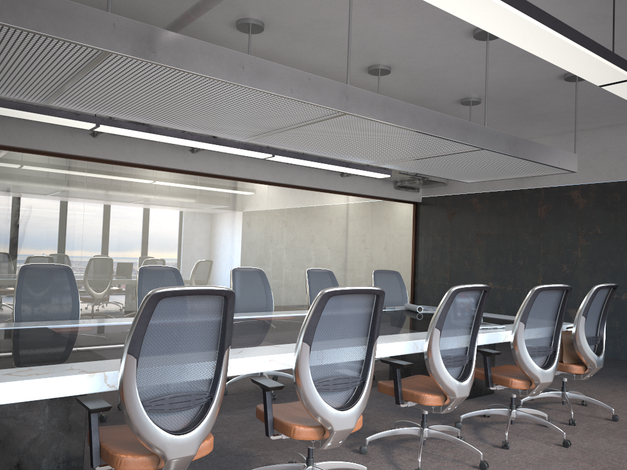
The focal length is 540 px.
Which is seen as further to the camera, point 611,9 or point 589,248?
point 589,248

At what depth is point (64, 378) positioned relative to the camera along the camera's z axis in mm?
2310

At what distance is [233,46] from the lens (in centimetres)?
539

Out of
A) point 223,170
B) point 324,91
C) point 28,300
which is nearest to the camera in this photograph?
point 324,91

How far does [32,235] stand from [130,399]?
5.07 metres

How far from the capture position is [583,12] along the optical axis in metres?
4.39

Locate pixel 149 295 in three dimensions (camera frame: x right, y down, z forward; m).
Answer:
(-0.64, 0.24, 2.11)

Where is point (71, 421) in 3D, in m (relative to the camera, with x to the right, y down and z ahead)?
(-1.30, 1.00, 2.92)

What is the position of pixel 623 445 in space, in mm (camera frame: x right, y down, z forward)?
(2270, 1539, 3974)

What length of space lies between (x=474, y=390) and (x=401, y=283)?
6.06 ft

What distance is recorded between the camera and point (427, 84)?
632 centimetres

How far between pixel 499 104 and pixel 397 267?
4164 mm

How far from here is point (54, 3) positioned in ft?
8.44

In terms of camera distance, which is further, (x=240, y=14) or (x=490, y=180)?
(x=490, y=180)

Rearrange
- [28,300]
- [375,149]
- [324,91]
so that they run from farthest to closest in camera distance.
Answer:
[375,149], [28,300], [324,91]

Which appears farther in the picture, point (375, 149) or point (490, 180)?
point (490, 180)

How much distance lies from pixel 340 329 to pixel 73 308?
8.62 ft

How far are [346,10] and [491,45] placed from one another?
1.54 meters

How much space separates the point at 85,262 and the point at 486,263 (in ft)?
21.1

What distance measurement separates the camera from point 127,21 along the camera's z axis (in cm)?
279

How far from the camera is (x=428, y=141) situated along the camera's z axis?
4639 millimetres

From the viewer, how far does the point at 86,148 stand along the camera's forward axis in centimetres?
673

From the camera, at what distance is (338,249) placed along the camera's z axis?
9463mm
